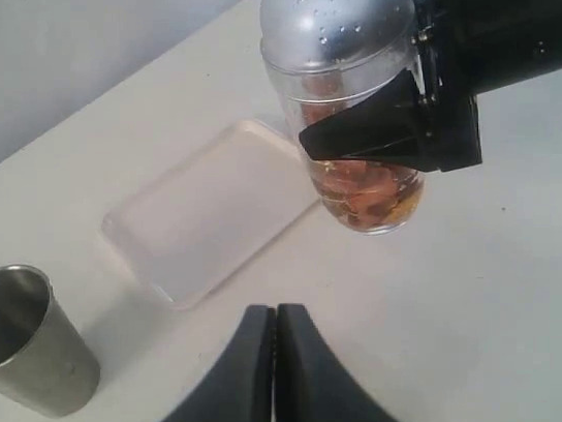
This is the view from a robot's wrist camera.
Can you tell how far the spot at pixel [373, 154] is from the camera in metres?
0.288
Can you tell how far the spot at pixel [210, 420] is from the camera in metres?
0.071
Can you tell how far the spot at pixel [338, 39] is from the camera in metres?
0.260
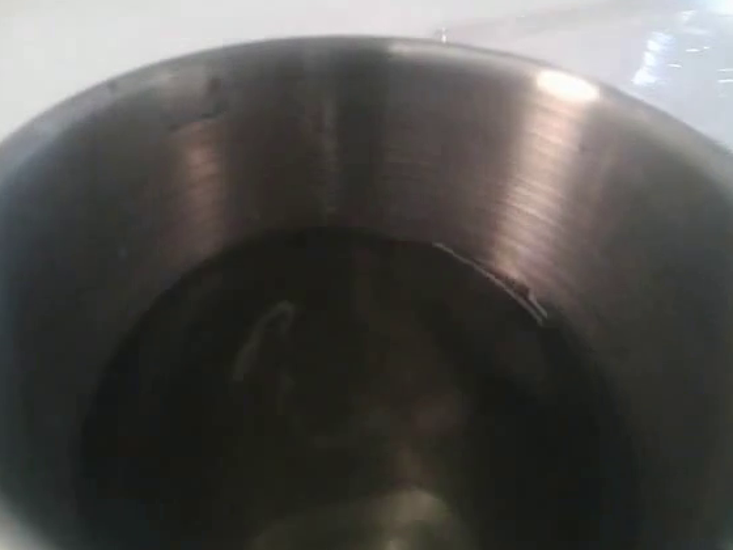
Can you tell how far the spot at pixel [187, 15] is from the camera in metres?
0.363
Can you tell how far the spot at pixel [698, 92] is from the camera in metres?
0.333
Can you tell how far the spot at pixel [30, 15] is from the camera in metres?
0.354
